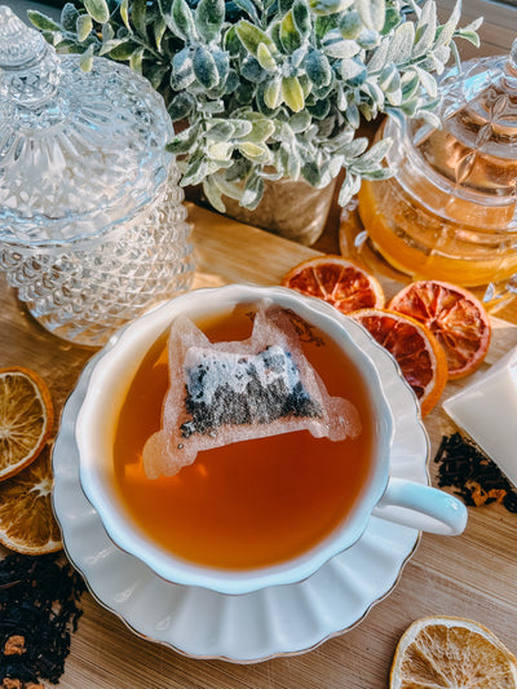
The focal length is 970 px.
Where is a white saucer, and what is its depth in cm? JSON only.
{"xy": [255, 609], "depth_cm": 34.4}
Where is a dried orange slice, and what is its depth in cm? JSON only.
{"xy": [410, 352], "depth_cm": 39.8}
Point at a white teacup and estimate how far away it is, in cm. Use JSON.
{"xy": [343, 537], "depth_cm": 30.9}
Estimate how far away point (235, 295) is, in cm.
33.9
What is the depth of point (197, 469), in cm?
34.2
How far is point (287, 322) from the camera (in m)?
0.343
